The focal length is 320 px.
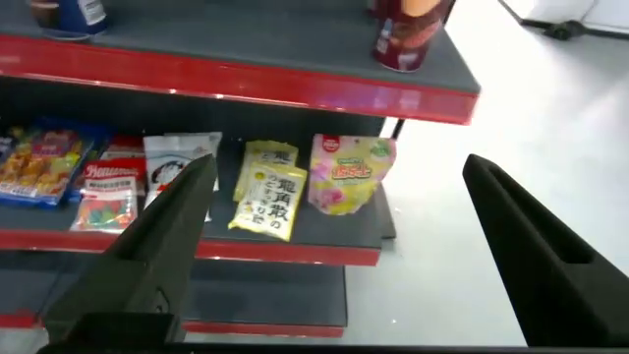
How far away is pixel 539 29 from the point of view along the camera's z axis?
116.25 inches

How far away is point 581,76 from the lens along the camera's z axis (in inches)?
101.59

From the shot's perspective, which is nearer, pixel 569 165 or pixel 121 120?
pixel 121 120

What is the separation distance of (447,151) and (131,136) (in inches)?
60.69

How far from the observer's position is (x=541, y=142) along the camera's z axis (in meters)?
2.01

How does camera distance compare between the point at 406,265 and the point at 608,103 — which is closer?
the point at 406,265

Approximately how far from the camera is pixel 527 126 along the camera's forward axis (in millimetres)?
2081

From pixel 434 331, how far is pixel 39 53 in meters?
1.33

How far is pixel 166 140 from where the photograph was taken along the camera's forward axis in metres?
0.73

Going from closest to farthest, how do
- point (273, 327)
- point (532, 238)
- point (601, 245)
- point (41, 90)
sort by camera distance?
point (532, 238), point (41, 90), point (273, 327), point (601, 245)

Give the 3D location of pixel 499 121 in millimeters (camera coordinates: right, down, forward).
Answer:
(1164, -361, 2052)

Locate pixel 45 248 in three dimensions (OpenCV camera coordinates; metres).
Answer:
(-0.548, 0.141, 0.658)

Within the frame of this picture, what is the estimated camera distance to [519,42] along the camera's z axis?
8.922 ft

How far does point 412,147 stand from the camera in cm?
176.0

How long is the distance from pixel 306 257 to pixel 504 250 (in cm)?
63.7

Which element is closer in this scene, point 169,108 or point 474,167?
point 474,167

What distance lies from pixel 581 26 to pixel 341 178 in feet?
11.94

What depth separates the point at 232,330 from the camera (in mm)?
999

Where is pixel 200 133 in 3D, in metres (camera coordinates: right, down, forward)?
(-0.288, -0.114, 0.816)

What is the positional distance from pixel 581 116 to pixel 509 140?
0.76m

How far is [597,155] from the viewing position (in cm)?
204.3

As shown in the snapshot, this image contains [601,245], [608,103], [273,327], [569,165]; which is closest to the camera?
[273,327]

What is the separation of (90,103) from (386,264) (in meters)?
1.13
